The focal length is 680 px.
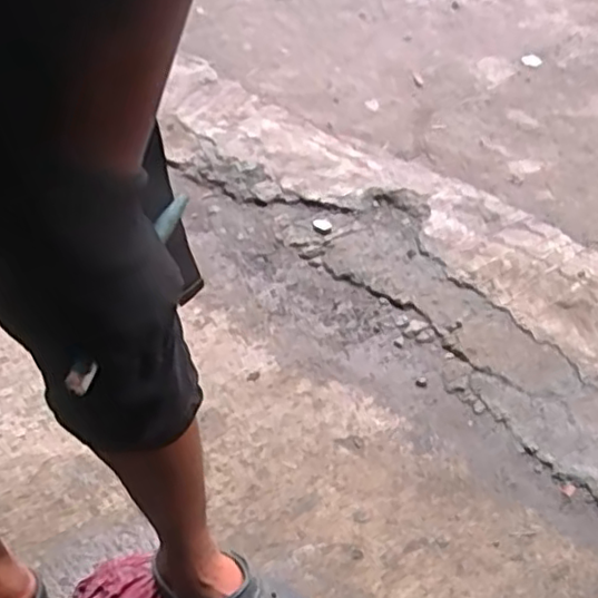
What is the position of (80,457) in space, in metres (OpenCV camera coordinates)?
(-0.333, 0.247, 1.045)

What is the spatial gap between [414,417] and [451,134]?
0.88 metres

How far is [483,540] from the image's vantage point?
889mm

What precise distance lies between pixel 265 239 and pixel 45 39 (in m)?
1.05

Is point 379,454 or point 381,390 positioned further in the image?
point 381,390

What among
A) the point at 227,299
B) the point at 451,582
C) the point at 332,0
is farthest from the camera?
the point at 332,0

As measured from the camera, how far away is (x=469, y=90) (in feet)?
6.21

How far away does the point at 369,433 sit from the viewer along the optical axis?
106.5 cm

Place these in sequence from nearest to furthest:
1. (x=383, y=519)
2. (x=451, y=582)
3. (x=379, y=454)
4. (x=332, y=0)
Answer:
(x=451, y=582) → (x=383, y=519) → (x=379, y=454) → (x=332, y=0)

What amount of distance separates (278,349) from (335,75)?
1.00 m

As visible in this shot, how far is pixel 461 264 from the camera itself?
1359 millimetres

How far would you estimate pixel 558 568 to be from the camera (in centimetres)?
84.4

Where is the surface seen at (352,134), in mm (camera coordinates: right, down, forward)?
(136, -377, 1751)

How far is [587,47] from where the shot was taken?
2.07 m

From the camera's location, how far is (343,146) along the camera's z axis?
1.71 metres

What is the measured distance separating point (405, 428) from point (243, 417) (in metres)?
0.26

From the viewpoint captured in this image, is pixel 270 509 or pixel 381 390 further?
pixel 381 390

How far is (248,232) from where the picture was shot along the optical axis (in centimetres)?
151.7

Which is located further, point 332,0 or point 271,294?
point 332,0

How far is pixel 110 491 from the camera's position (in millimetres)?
987

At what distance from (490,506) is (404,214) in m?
0.73

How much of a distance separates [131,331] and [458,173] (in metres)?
1.27

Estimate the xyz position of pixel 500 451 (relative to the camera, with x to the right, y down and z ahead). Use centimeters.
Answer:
(32.0, 24.1, 102.7)
